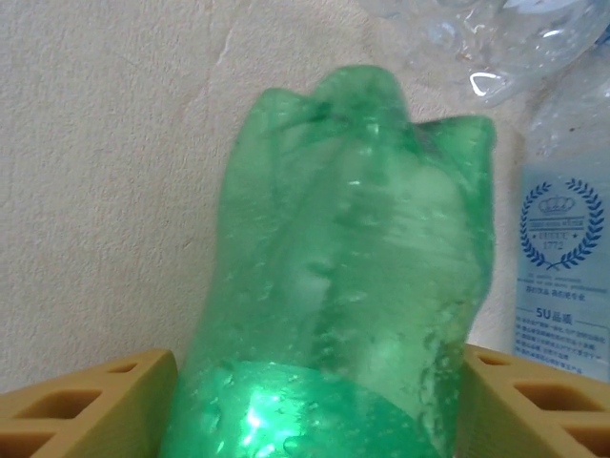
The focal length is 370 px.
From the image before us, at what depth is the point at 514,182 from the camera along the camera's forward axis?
13.5 centimetres

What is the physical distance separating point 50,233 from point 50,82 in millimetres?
40

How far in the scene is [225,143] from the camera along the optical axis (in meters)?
0.109

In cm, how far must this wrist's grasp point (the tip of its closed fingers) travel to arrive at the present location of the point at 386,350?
3.3

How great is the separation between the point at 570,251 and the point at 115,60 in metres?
0.140

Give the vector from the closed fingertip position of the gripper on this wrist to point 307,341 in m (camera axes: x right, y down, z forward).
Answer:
(0.000, -0.014, -0.029)

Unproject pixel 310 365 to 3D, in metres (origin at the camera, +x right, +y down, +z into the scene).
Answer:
(0.002, 0.024, 0.063)

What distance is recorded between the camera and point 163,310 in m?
0.105

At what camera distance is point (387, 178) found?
74 millimetres

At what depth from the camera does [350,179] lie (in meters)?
0.075

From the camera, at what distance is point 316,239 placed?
71mm

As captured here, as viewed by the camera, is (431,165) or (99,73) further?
(99,73)

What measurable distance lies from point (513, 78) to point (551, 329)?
8.8cm

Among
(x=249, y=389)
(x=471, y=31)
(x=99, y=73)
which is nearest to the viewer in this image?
(x=249, y=389)

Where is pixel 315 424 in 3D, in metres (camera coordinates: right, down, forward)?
(0.002, 0.032, 0.060)

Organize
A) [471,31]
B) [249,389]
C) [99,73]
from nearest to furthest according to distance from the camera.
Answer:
1. [249,389]
2. [99,73]
3. [471,31]

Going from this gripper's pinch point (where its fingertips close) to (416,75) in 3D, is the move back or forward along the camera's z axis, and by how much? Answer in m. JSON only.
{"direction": "forward", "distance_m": 0.030}

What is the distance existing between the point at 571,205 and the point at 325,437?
0.099m

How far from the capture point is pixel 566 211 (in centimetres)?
11.0

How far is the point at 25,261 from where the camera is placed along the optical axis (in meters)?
0.096

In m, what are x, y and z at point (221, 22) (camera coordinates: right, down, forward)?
(-0.023, -0.060, 0.108)

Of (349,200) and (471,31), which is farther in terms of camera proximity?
(471,31)

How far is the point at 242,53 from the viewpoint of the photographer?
109 mm

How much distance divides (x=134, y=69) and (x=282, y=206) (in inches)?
2.48

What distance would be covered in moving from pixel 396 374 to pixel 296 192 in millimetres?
40

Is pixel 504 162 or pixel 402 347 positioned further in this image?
pixel 504 162

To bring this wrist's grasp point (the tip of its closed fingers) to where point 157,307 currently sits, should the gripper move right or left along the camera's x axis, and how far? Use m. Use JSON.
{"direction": "left", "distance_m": 0.041}
